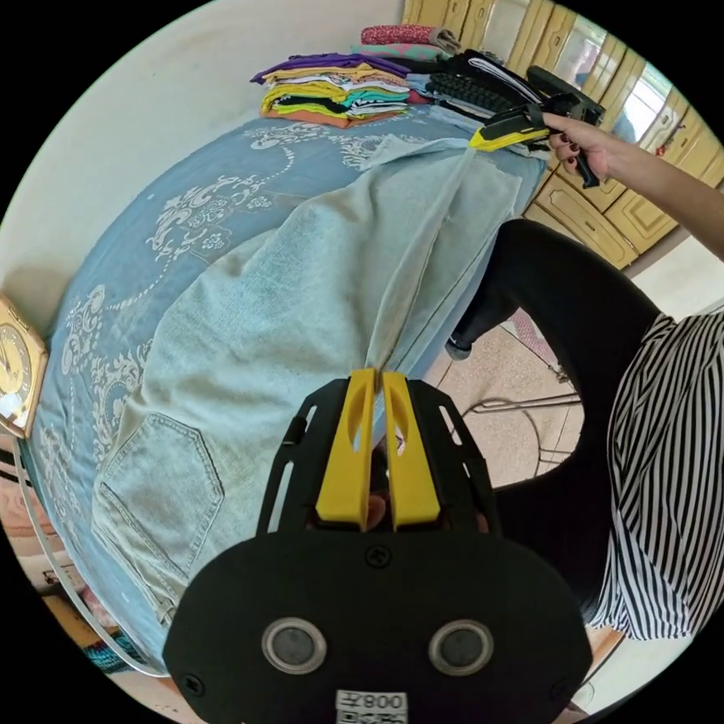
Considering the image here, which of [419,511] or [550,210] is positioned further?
[550,210]

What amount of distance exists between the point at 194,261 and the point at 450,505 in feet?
1.752

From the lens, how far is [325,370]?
0.277 metres

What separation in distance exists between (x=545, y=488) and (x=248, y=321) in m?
0.475

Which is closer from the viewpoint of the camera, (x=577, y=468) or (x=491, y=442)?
(x=577, y=468)

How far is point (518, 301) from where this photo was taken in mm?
424

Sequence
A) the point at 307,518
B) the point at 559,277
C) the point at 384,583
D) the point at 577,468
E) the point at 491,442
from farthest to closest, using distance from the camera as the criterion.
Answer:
the point at 491,442 > the point at 559,277 > the point at 577,468 > the point at 307,518 > the point at 384,583

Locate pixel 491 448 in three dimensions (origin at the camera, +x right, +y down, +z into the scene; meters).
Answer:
(0.573, 0.376, 0.887)

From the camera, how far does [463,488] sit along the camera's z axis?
0.203 feet

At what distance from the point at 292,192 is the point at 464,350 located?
31.14 inches

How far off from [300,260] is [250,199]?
27.9cm

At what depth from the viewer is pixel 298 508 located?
2.36 inches

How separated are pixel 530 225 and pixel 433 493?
53.0cm

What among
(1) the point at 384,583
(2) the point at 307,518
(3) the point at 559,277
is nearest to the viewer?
(1) the point at 384,583

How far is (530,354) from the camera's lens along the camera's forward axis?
0.997 m

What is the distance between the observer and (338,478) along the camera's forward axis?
69mm

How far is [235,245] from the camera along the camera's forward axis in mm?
377

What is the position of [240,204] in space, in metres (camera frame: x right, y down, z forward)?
(-0.276, -0.355, 0.418)

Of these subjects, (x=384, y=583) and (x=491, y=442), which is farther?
(x=491, y=442)

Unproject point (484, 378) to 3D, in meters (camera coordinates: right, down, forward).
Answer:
(0.555, 0.066, 0.963)

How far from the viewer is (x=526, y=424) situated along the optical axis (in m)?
0.909

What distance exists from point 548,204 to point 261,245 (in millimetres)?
1838

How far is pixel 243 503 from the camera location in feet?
0.747
